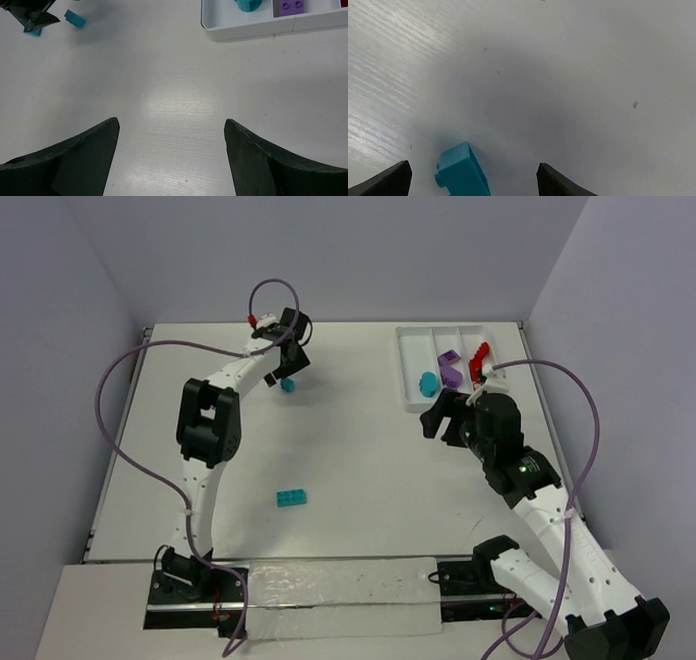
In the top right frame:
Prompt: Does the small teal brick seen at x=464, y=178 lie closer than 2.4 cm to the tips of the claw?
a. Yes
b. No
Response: a

